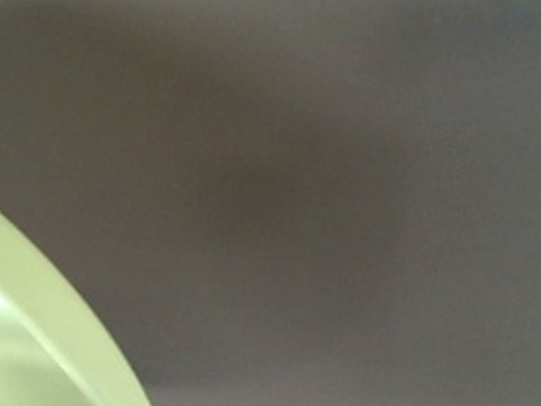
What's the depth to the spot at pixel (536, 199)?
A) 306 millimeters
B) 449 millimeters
A
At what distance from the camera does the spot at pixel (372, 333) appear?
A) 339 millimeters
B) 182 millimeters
A
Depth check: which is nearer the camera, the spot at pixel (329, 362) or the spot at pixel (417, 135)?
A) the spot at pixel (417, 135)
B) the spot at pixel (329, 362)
A
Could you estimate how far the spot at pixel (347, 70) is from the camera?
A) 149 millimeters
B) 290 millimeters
B
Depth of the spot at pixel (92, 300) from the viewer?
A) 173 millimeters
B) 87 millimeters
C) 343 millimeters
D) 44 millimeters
C
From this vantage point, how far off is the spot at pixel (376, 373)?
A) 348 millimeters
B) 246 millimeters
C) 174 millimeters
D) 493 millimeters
A
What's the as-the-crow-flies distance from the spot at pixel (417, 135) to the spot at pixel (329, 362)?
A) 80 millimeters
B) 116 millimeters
B
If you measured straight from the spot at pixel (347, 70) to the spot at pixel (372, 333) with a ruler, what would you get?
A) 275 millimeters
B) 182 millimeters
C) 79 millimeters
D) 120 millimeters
D
